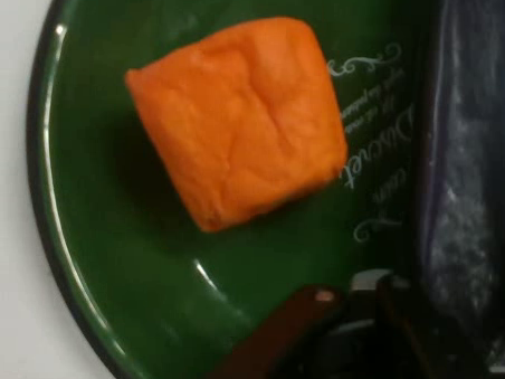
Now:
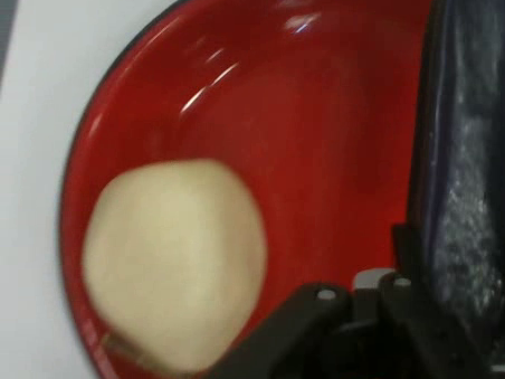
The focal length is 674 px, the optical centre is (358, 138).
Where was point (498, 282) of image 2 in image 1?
moved
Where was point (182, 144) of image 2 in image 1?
out of view
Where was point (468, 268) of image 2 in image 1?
moved
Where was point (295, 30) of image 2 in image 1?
out of view
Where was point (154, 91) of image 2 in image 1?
out of view
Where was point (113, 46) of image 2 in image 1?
out of view
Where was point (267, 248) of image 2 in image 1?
out of view
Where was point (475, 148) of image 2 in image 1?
moved
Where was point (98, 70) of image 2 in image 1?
out of view
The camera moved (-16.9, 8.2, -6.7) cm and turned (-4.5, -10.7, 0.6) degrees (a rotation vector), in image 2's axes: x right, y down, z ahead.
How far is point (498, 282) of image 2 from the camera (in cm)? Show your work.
In image 1: it moved, so can't triangulate
Depth: about 17.6 cm
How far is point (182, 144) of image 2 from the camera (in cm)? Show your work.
In image 1: out of view, so can't triangulate
Depth: about 32.4 cm
